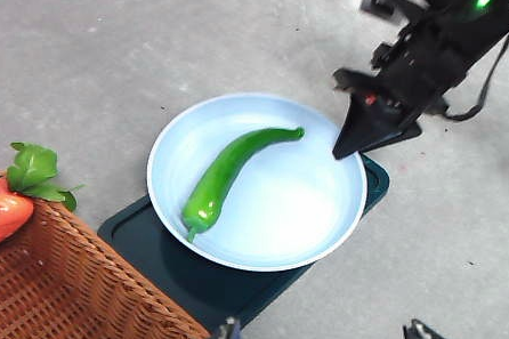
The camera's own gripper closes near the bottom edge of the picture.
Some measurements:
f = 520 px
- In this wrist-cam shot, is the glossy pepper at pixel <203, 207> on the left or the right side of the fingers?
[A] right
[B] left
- B
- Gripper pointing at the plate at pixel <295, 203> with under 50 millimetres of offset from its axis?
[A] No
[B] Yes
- A
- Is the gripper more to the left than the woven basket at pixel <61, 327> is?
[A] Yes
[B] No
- B
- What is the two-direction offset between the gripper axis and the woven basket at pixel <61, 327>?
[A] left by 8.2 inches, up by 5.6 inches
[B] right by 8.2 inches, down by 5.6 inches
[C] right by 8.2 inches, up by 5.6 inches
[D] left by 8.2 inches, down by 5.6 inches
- D
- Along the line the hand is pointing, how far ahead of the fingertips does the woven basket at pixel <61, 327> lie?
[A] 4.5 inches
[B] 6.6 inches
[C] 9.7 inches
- C
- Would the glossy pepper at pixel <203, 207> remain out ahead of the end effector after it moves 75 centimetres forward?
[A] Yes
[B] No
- B
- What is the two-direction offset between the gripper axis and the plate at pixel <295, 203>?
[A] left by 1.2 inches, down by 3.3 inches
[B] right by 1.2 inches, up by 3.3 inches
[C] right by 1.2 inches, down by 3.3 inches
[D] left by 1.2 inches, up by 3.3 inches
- A
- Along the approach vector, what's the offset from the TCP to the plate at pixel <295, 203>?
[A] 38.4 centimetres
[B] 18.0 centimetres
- A
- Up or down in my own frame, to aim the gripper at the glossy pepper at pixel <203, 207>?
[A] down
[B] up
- A
